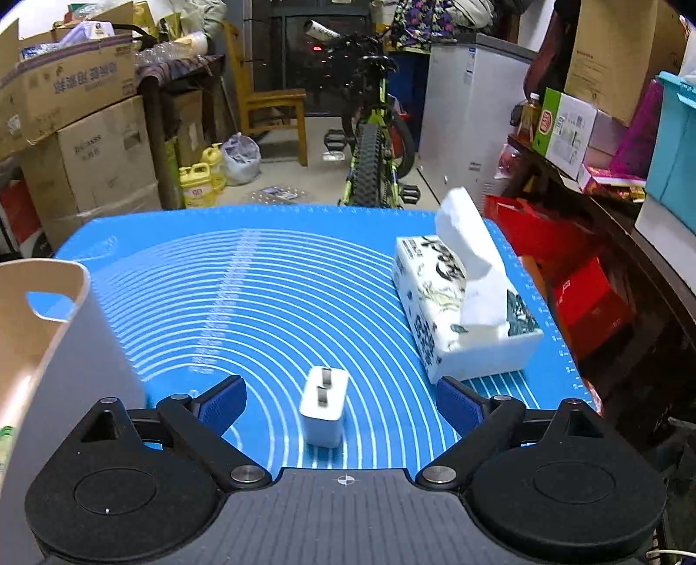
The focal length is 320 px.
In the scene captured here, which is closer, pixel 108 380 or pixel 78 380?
pixel 78 380

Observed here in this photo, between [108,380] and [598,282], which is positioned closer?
[108,380]

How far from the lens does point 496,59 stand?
0.858 metres

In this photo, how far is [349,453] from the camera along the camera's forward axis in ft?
0.667

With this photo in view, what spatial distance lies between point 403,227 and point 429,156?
137.9 cm

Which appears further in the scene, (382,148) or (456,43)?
(456,43)

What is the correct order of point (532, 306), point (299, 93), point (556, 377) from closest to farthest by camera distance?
point (556, 377) → point (532, 306) → point (299, 93)

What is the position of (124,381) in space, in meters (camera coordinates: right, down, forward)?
(-0.148, 0.051, 0.176)

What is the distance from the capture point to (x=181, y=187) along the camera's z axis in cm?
121.8

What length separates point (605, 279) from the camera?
541mm

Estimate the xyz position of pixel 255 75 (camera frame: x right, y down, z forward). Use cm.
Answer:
(-66.9, -170.1, 189.7)

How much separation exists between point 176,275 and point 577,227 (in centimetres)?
96.6

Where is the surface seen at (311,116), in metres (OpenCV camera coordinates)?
(-0.325, -1.764, 2.657)

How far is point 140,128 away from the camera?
0.817 m

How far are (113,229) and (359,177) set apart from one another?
1.571ft

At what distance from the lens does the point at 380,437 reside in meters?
0.213

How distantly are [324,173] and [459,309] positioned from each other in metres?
1.667

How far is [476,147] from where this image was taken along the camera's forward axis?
3.745 feet

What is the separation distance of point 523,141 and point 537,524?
1181 millimetres

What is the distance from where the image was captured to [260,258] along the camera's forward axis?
35.6cm

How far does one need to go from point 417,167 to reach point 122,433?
2.005m

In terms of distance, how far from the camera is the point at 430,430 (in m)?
0.217

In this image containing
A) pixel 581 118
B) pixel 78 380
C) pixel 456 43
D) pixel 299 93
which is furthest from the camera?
pixel 299 93
